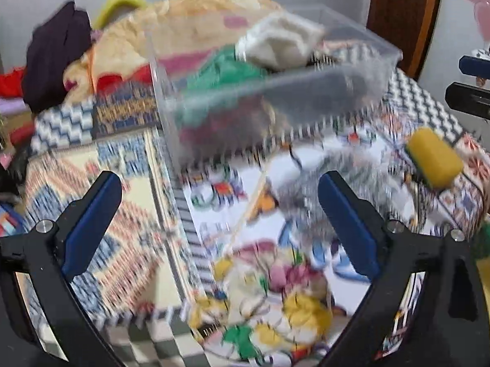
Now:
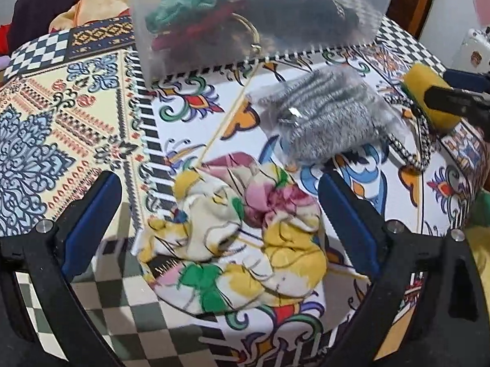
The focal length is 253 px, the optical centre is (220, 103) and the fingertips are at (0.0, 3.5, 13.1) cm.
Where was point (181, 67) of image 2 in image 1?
[206, 152]
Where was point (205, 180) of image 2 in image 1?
[238, 266]
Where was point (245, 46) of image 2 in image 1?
[263, 131]
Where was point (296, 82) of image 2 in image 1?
[310, 172]
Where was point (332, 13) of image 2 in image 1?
[342, 88]
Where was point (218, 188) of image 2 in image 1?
[248, 272]
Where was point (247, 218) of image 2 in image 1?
[271, 289]
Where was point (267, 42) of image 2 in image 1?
[282, 118]
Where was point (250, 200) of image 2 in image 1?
[273, 278]
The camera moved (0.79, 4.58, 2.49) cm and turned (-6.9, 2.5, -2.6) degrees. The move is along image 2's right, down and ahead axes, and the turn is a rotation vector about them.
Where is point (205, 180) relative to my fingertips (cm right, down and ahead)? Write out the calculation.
In image 1: (238, 266)
Lens distortion: too large to triangulate
Estimated depth ≈ 11.7 cm
Right of the camera = (x - centre x) * depth / focal length = (205 - 220) * 11.7 / 253 = -0.7 cm
Down from the camera = (y - centre y) * depth / focal length = (180 - 103) * 11.7 / 253 = 3.6 cm
Offset = (right, down, depth) - fingertips = (-0.7, 3.6, 11.7) - (0.0, 3.5, 13.1) = (-0.7, 0.1, -1.4) cm
Would the fingertips close on that exact spot? yes
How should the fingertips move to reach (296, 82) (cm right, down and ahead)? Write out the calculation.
In image 1: (310, 172)
Lens distortion: too large to triangulate
Estimated depth ≈ 15.6 cm
Right of the camera ≈ 4.8 cm
Down from the camera ≈ -1.4 cm
Offset = (right, down, depth) - fingertips = (4.8, -1.4, 15.6) - (0.0, 3.5, 13.1) = (4.8, -4.9, 2.5) cm
Would the fingertips close on that exact spot? no
